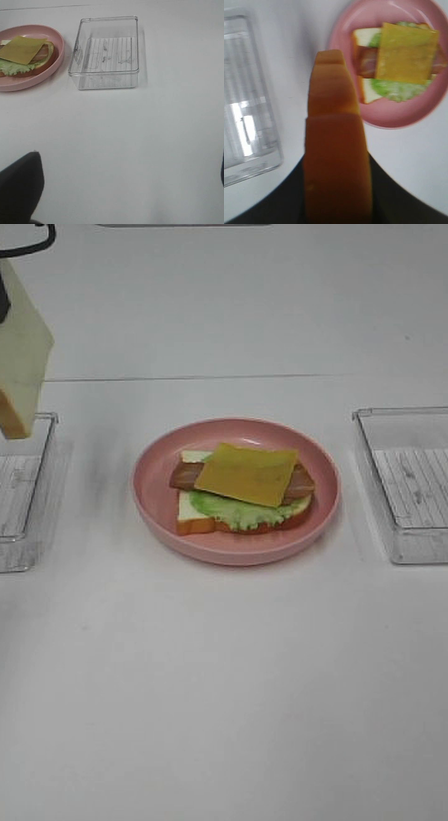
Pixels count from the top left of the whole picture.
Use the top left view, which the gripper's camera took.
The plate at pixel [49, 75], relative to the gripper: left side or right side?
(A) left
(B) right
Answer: (A) left
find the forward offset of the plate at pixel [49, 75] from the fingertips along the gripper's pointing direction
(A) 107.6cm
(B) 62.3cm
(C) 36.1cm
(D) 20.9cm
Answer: (C) 36.1cm
